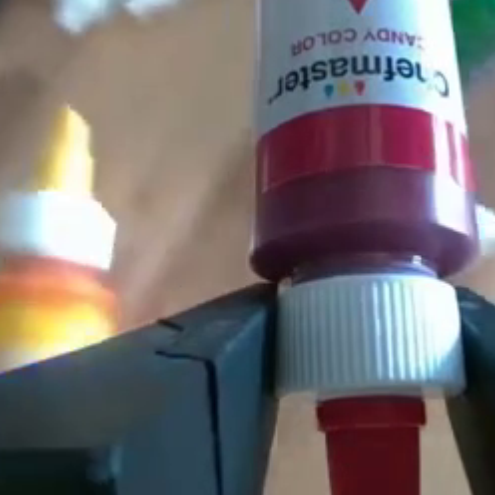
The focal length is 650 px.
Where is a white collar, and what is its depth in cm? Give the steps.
Position in the image: (372, 332)
Endpoints: (278, 338), (460, 331)
Size in the image = √((460 − 278)² + (338 − 331)²) = 182 px
Real size ≈ 2.5 cm
Distance = focal length × real size / size in the image = 650 × 2.5 / 182 = 8.9 cm
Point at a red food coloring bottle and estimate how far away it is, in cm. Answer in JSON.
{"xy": [358, 62], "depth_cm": 9.8}
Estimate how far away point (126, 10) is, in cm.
20.3
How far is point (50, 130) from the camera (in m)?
0.19
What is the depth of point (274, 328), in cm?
9.2
